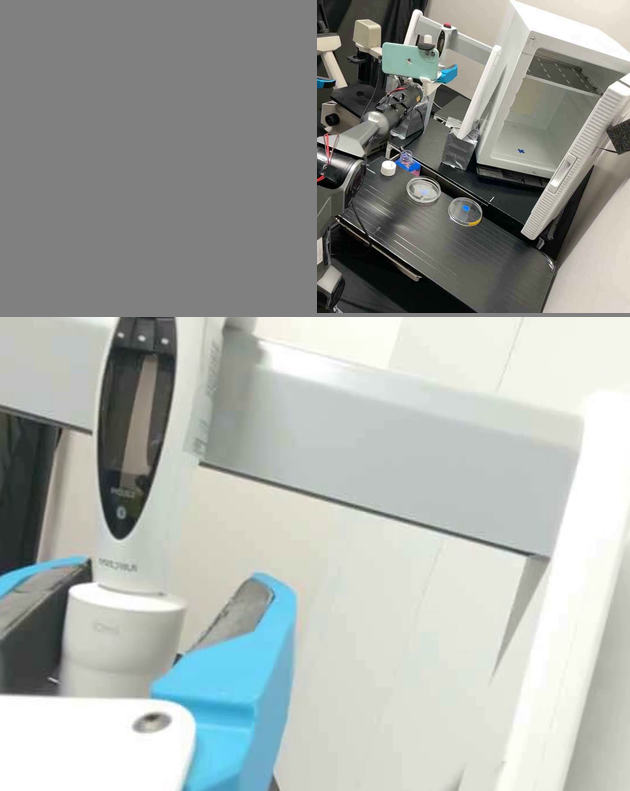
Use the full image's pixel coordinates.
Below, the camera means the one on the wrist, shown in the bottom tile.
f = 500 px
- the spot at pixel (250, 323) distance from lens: 7.0 inches.
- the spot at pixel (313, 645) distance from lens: 18.0 inches.
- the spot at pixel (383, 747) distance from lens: 12.8 inches.
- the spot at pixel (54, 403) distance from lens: 7.4 inches.
